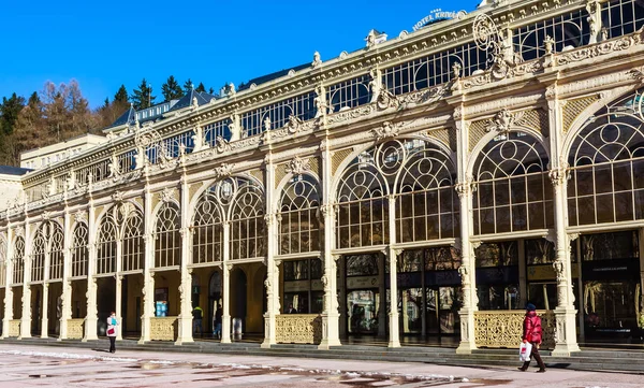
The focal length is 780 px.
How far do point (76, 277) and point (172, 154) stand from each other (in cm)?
987

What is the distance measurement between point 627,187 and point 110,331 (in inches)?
852

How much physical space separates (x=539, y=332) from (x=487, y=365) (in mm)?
2873

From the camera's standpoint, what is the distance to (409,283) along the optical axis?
115 ft

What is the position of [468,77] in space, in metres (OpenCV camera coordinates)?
(4.66, -3.69, 24.91)

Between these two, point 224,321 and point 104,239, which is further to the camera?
point 104,239

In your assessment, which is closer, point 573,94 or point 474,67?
point 573,94

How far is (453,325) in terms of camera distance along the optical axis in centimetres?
3381

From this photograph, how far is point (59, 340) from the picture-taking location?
42000 millimetres

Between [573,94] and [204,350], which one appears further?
[204,350]

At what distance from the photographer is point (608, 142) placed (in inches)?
852

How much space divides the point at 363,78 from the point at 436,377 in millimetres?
20941

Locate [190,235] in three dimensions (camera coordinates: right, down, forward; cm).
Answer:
(-592, 188, 3525)

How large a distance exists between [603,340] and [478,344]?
683 centimetres

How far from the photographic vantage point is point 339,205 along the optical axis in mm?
28828

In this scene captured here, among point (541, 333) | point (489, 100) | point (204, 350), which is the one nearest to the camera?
point (541, 333)

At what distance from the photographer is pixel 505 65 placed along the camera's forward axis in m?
24.0

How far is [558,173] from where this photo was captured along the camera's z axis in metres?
22.3

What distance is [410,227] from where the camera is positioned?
26375 mm

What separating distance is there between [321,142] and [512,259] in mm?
9246

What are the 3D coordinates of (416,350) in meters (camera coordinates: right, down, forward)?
(3.01, 4.96, 24.80)

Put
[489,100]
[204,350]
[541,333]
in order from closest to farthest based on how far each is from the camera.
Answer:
[541,333] → [489,100] → [204,350]

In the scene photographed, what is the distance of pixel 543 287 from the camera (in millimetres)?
30500
